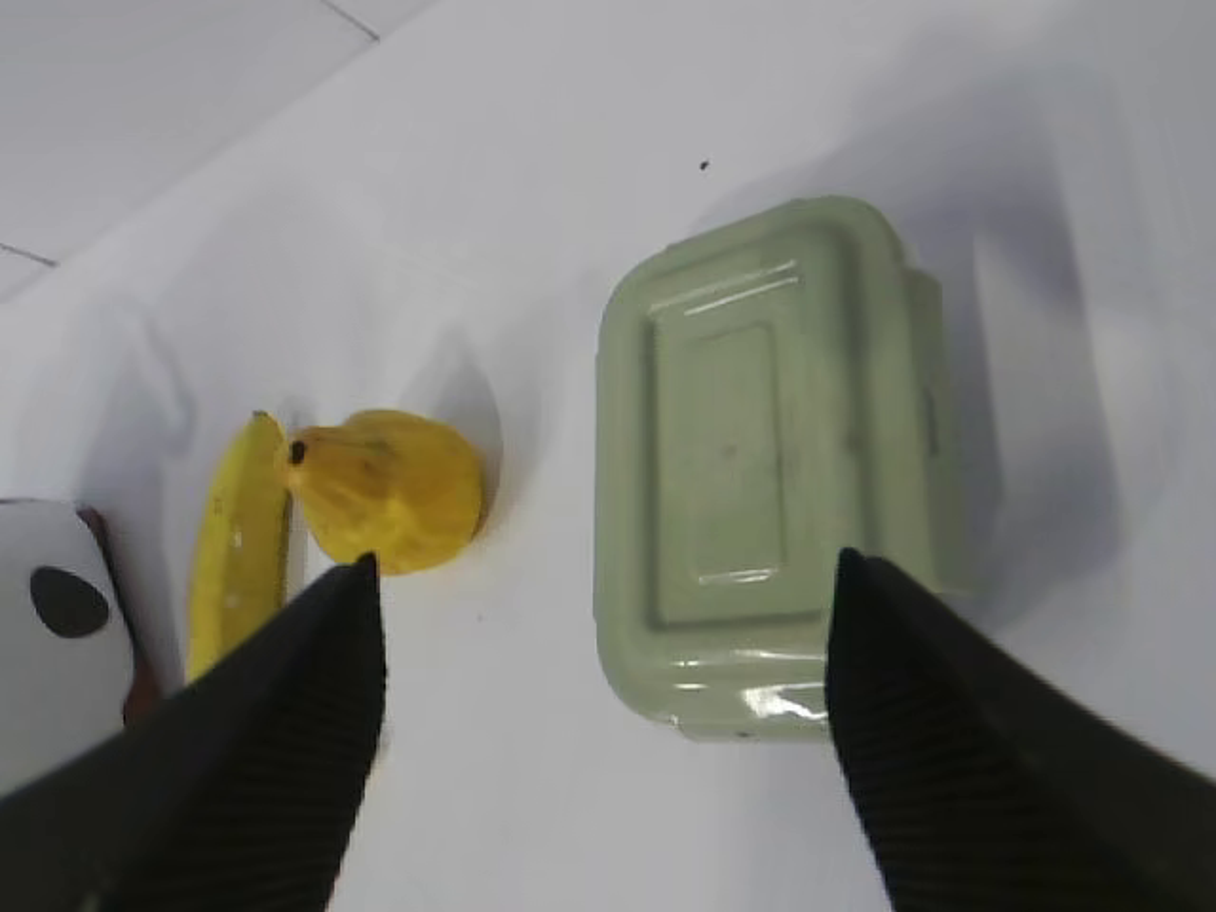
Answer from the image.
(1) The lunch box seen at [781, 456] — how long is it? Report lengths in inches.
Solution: Around 5.9 inches
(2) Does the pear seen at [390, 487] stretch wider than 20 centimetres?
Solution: No
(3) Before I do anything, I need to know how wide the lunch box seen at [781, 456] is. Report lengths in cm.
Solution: Around 10.6 centimetres
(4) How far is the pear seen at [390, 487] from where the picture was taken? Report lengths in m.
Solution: Around 0.354 metres
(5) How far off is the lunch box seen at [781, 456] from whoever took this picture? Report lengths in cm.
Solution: Around 25.1 centimetres
